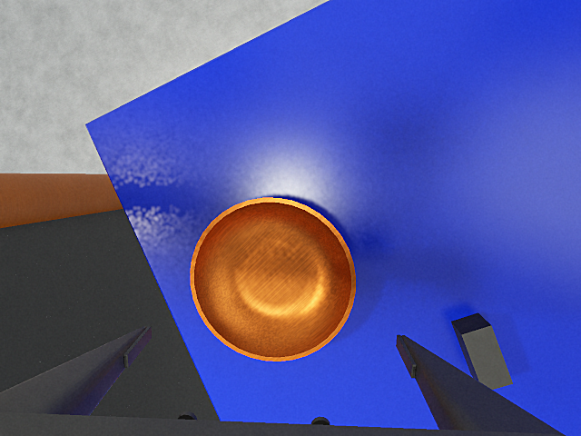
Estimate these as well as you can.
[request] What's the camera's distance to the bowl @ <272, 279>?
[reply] Approximately 269 millimeters.
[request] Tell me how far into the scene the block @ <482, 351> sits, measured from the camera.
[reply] The depth is 239 millimeters.
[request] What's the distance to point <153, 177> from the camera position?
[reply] Its depth is about 275 millimeters.
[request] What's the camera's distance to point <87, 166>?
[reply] 1276 millimeters, roughly.
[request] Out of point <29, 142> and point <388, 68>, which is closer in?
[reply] Point <388, 68>, by the look of it.
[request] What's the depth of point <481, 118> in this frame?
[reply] Its depth is about 244 millimeters.
